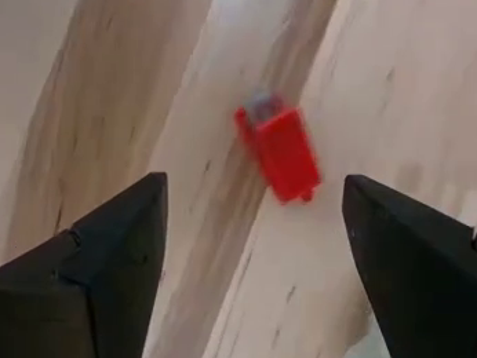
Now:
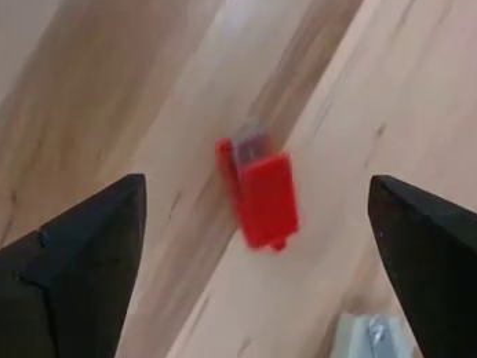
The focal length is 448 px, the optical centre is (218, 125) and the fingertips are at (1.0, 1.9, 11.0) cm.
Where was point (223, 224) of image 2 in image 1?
[253, 181]
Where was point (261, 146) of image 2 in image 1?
[274, 107]
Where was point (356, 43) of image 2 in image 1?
out of view
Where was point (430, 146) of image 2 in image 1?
[444, 82]
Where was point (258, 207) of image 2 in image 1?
[279, 164]
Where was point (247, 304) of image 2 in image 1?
[287, 255]
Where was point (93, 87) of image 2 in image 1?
[115, 76]
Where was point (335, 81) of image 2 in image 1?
[339, 35]
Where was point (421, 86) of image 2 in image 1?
[424, 26]
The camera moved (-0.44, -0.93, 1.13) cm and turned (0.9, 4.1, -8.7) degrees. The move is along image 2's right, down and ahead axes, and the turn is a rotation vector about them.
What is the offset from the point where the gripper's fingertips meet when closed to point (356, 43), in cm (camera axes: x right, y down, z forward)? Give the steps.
In image 1: out of view, so can't triangulate
Depth by eye ~ 16.5 cm
Right of the camera = (x - centre x) * depth / focal length = (356 - 218) * 16.5 / 448 = 5.1 cm
Down from the camera = (y - centre y) * depth / focal length = (43 - 125) * 16.5 / 448 = -3.0 cm
Offset = (right, down, depth) - fingertips = (5.1, -3.0, 16.5) - (1.0, 1.9, 11.0) = (4.1, -4.9, 5.5) cm
Between the fingers? no
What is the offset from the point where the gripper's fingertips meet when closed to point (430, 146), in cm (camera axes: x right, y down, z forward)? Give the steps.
In image 1: (444, 82)
Lens distortion: small
With the camera's turn undone = (444, 82) rotated by (-0.9, -4.1, 8.7) degrees = (408, 121)
Shift in y = 121 - 146 = -25 px
Pixels from centre = 121 - 125 = -4 px
Depth = (focal length * move down - pixels from centre * move ahead) / shift = (448 * (-0.93) - (-4) * 1.13) / (-25) = (-416.64 - (-4.52)) / (-25) = -412.12 / (-25) = 16.5 cm
Right of the camera = (x - centre x) * depth / focal length = (430 - 218) * 16.5 / 448 = 7.8 cm
Down from the camera = (y - centre y) * depth / focal length = (146 - 125) * 16.5 / 448 = 0.8 cm
Offset = (right, down, depth) - fingertips = (7.8, 0.8, 16.5) - (1.0, 1.9, 11.0) = (6.8, -1.1, 5.5) cm
Between the fingers? no
